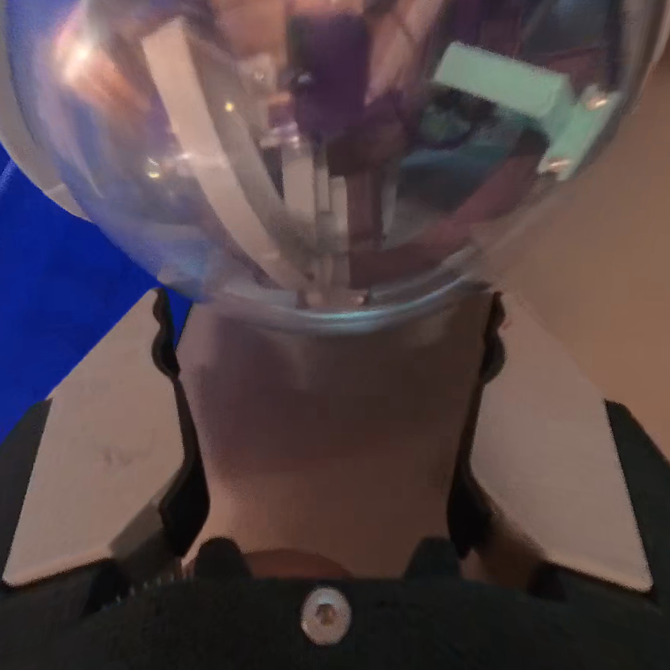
| the point at column 427, row 252 observed depth | 3.5 in |
| the point at column 550, row 161 range from camera | 3.2 in |
| the point at column 214, row 335 depth | 8.3 in |
| farther from lens, the point at column 597, row 114 or the point at column 285, row 459 | the point at column 285, row 459 |
| range to the point at column 85, row 578 | 2.3 in |
